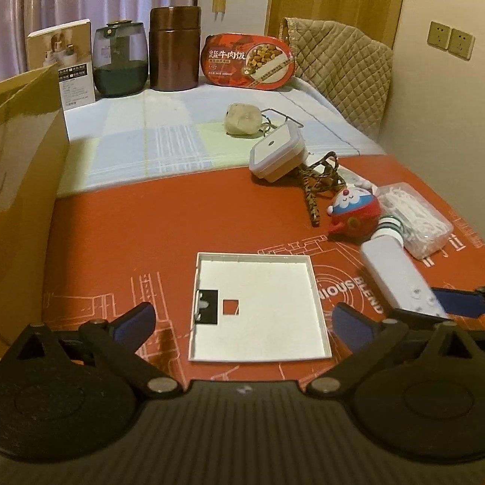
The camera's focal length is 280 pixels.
the white square tray grip opening = 9 cm
the white square tray compared to the cardboard box @ <64, 46>, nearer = the white square tray
the white remote camera distance = 18 cm
